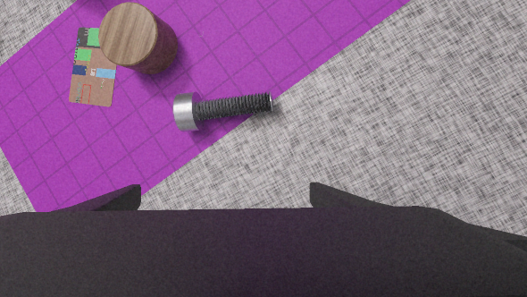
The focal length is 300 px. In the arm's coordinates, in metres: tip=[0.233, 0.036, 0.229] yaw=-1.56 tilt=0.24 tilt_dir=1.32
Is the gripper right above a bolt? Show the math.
Bolt: pixel (198, 111)
Spot straight below the gripper: (259, 161)
Error right in the image ≈ -0.054 m
Error up in the image ≈ 0.049 m
Image right, in the arm's axes = (cos(yaw), sin(yaw)) = (cos(-1.56), sin(-1.56)) = (0.011, -1.000)
Image up, in the arm's axes = (-sin(yaw), cos(yaw)) = (1.000, 0.011)
Move = error right * image right + error up * image up = -0.054 * (0.011, -1.000) + 0.049 * (1.000, 0.011) = (0.048, 0.055) m
New position = tip + move = (0.233, 0.036) + (0.048, 0.055) = (0.281, 0.091) m
Length of the move = sqrt(0.048^2 + 0.055^2) = 0.073 m
Lined up (within 0.02 m)? 0.073 >= 0.02, so no
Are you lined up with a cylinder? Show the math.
Cylinder: pixel (137, 38)
Spot straight below the gripper: (259, 161)
Error right in the image ≈ -0.107 m
Error up in the image ≈ 0.114 m
Image right, in the arm's axes = (cos(yaw), sin(yaw)) = (cos(-1.56), sin(-1.56)) = (0.011, -1.000)
Image up, in the arm's axes = (-sin(yaw), cos(yaw)) = (1.000, 0.011)
Move = error right * image right + error up * image up = -0.107 * (0.011, -1.000) + 0.114 * (1.000, 0.011) = (0.113, 0.108) m
New position = tip + move = (0.233, 0.036) + (0.113, 0.108) = (0.346, 0.144) m
Length of the move = sqrt(0.113^2 + 0.108^2) = 0.156 m
Lined up (within 0.02 m)? 0.156 >= 0.02, so no
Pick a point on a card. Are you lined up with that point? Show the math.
Card: pixel (91, 72)
Spot straight below the gripper: (259, 161)
Error right in the image ≈ -0.189 m
Error up in the image ≈ 0.095 m
Image right, in the arm's axes = (cos(yaw), sin(yaw)) = (cos(-1.56), sin(-1.56)) = (0.011, -1.000)
Image up, in the arm's axes = (-sin(yaw), cos(yaw)) = (1.000, 0.011)
Move = error right * image right + error up * image up = -0.189 * (0.011, -1.000) + 0.095 * (1.000, 0.011) = (0.093, 0.190) m
New position = tip + move = (0.233, 0.036) + (0.093, 0.190) = (0.326, 0.226) m
Length of the move = sqrt(0.093^2 + 0.190^2) = 0.212 m
Lined up (within 0.02 m)? 0.212 >= 0.02, so no
